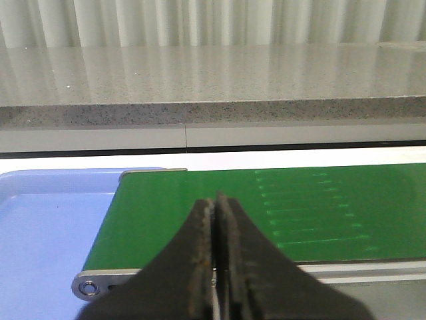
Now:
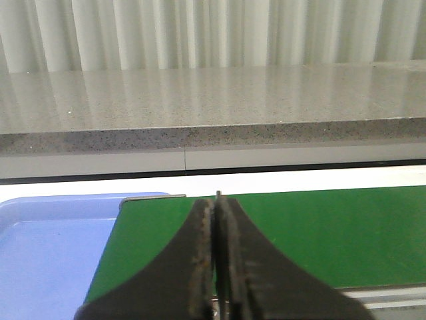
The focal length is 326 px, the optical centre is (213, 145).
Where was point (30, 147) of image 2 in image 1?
[29, 120]
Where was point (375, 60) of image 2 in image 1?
[380, 40]
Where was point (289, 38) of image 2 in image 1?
[294, 16]
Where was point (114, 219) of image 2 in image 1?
[113, 193]
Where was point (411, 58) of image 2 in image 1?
[417, 39]
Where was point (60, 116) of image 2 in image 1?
[59, 90]
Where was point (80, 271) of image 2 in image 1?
[78, 242]
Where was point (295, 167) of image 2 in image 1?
[297, 146]
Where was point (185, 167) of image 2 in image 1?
[186, 144]
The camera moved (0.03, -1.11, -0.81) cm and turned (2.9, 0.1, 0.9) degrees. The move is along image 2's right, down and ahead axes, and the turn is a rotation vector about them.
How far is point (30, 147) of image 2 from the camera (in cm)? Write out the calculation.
Same point in image 1: (29, 120)
Lens distortion: small
Corrected for the turn = (29, 120) rotated by (-2.9, -0.1, -0.9) degrees = (28, 139)
Shift in y = 139 - 147 = -8 px, too small to triangulate
Estimated depth ~ 55.4 cm
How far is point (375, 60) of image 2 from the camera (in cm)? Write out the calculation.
Same point in image 1: (380, 40)
Lens distortion: small
Corrected for the turn = (380, 40) rotated by (-2.9, -0.1, -0.9) degrees = (375, 55)
Shift in y = 55 - 60 = -5 px, too small to triangulate
Estimated depth ~ 106.9 cm
